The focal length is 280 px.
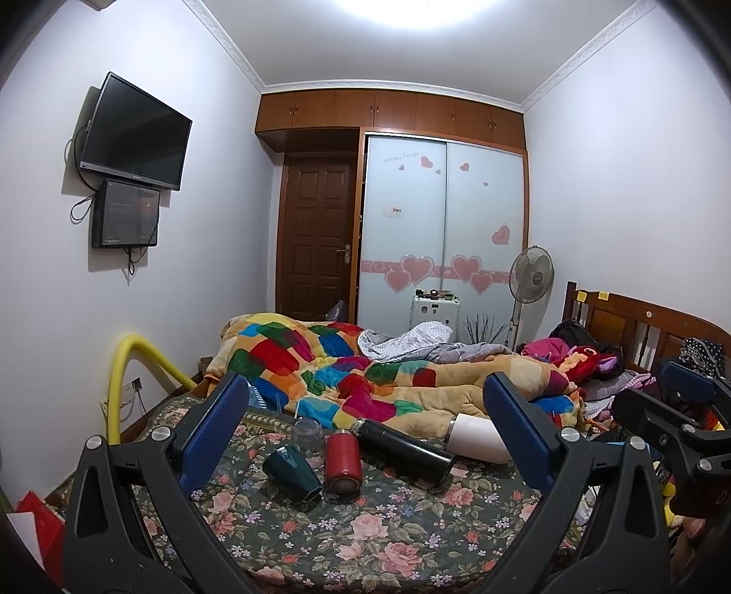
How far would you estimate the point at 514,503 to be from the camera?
33.7 centimetres

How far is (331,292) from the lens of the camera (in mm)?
3087

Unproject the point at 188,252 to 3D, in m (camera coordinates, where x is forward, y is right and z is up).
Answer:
(1.560, -1.161, 0.275)

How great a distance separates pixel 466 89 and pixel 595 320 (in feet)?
7.416

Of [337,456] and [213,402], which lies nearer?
[213,402]

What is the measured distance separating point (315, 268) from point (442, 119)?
2.048 metres

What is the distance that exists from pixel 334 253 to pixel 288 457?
8.972ft

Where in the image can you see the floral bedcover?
[366, 539]

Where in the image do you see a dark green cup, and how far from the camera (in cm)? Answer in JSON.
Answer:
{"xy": [293, 471], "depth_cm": 37.5}

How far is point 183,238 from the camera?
1495 millimetres

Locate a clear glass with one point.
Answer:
[307, 434]

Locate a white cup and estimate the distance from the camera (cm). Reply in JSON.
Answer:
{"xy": [478, 438], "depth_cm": 45.0}

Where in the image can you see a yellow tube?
[116, 388]

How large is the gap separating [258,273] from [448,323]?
1959 millimetres

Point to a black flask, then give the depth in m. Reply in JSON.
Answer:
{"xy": [402, 450], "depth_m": 0.447}

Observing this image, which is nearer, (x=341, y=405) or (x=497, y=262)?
(x=341, y=405)

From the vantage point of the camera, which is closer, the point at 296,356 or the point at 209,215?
the point at 296,356

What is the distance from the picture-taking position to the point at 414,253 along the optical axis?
2.384m

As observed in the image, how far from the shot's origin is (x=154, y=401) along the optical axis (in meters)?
1.188

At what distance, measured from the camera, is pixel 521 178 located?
2207 millimetres

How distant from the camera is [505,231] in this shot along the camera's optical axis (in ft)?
7.529

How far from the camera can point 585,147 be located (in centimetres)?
126.3

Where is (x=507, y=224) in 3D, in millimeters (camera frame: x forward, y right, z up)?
(2283, 1293, 643)
